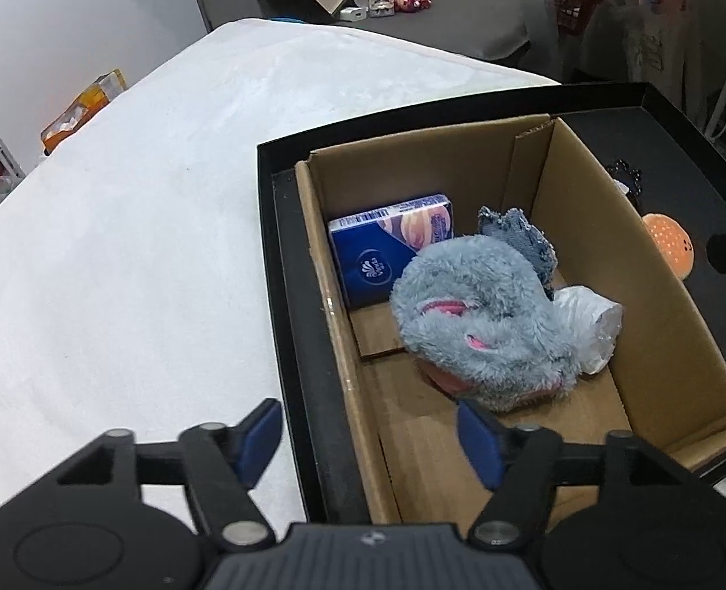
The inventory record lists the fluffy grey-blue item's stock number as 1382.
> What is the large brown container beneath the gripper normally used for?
Storing or shipping goods
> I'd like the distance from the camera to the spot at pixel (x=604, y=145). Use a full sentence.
Looking through the camera, the spot at pixel (x=604, y=145) is about 0.344 m away.
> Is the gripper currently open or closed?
The gripper is open, with a wide gap between its two fingers.
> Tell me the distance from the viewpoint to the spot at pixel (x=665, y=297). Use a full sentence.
The picture puts the spot at pixel (x=665, y=297) at a depth of 0.165 m.
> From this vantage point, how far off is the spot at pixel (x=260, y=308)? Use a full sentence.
Judging by eye, the spot at pixel (x=260, y=308) is 0.294 m from the camera.
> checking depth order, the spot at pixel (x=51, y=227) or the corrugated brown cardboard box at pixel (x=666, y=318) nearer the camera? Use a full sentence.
Comparing the spot at pixel (x=51, y=227) with the corrugated brown cardboard box at pixel (x=666, y=318), the nearer to the camera is the corrugated brown cardboard box at pixel (x=666, y=318).
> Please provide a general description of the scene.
A robot gripper is positioned above an open brown cardboard box that sits in a black tray-like frame beside a white-covered surface. Inside the box are a fluffy grey-blue item with pink details, a blue packet, a piece of frayed denim and a crumpled white item. A round orange object and a dark beaded item lie outside the box on the right.
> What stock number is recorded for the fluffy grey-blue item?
Stock number 1382
